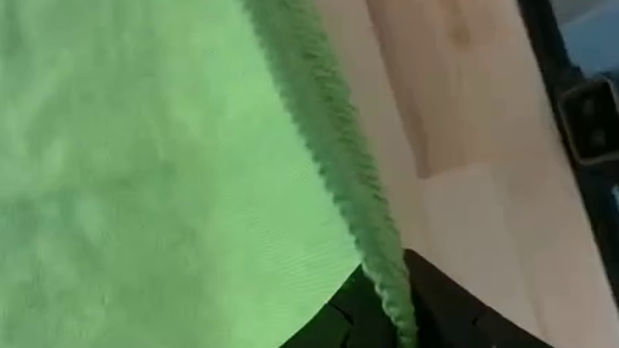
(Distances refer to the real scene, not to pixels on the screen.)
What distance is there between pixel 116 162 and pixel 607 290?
0.955ft

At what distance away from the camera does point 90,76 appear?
25.4cm

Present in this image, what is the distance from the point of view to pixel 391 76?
278 mm

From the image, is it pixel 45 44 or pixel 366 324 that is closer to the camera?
pixel 366 324

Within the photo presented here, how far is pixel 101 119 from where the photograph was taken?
0.250m

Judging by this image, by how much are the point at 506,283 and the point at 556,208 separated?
0.186 feet

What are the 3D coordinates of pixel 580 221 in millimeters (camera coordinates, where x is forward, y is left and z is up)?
(263, -168, -29)

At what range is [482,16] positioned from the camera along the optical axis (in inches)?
11.19

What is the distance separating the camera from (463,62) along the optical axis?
0.279 m

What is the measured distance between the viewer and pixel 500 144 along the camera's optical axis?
27.1 cm

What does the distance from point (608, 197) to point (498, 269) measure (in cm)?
8.5

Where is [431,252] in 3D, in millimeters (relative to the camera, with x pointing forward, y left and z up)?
(260, -72, -46)

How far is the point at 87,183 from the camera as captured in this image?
0.244m

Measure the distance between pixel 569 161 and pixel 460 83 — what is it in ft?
0.279

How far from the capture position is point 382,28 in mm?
283

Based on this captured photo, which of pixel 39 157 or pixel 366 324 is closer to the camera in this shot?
pixel 366 324

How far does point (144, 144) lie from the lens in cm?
24.5

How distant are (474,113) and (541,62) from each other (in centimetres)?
5.7

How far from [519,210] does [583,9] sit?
14.2 cm

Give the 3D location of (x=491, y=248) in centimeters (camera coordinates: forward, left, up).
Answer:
(26.0, -10.9, -4.5)

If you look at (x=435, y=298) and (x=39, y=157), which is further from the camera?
(x=39, y=157)
